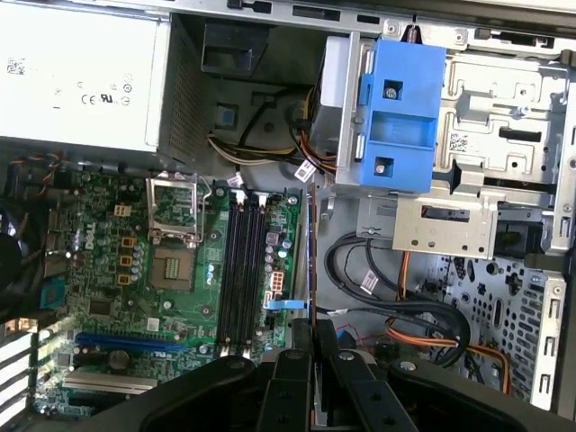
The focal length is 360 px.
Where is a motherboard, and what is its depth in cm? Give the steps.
Pixel: (153, 308)
Opposite edges: (65, 293), (289, 312)
Apparent size = sqrt((289 - 65)**2 + (312 - 293)**2) = 225 px
Real size ~ 22.5 cm
Depth = focal length * real size / apparent size = 360 * 22.5 / 225 = 36.0 cm
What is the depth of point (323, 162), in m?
0.326
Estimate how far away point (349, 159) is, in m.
0.208
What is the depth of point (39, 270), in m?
0.300
